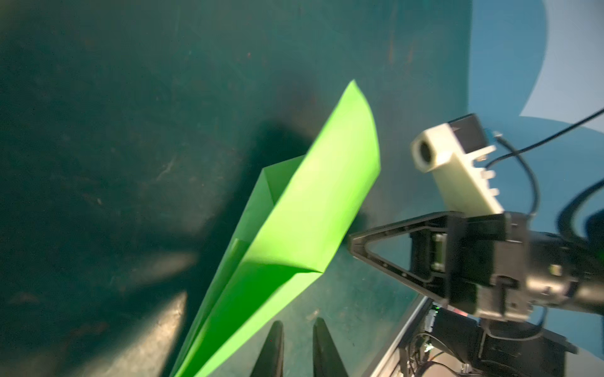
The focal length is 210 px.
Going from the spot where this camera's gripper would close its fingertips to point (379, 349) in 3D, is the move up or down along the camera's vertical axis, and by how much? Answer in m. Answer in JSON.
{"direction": "down", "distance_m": 0.125}

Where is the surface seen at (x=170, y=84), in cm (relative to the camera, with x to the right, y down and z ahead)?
(-5.9, -5.1, 9.8)

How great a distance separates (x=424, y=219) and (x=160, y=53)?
197 mm

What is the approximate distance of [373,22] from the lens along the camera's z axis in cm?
19.5

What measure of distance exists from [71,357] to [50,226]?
51 mm

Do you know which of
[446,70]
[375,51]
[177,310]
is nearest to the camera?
[177,310]

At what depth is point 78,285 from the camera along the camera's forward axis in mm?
84

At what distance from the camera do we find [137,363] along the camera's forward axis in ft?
0.33

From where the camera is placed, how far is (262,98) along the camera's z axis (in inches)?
5.06

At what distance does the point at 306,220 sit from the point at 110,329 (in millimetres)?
100

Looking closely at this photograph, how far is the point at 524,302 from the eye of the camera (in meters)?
0.13

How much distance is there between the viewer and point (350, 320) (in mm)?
216

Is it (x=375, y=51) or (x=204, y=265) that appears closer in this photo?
(x=204, y=265)

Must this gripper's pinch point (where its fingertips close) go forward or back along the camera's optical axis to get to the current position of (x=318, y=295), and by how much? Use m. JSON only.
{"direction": "forward", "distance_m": 0.086}

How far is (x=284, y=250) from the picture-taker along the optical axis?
118 mm

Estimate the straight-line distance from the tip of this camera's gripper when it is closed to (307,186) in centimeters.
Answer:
6.0

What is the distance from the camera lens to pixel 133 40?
88 millimetres

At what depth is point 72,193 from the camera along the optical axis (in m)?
0.08

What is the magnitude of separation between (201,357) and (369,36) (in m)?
0.26

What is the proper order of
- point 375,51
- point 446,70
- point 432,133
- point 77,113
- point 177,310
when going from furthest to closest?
point 446,70
point 375,51
point 432,133
point 177,310
point 77,113

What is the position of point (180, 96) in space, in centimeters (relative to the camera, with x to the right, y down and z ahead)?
(-5.6, -4.7, 10.1)

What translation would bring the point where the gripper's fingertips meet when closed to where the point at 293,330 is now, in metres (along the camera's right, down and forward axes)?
(-0.003, 0.043, 0.070)

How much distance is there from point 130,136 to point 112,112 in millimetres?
10

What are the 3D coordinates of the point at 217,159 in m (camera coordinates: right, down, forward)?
(-0.044, -0.021, 0.115)

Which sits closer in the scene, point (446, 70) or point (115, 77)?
point (115, 77)

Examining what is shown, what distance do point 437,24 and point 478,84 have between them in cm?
22.0

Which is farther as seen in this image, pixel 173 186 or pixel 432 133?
pixel 432 133
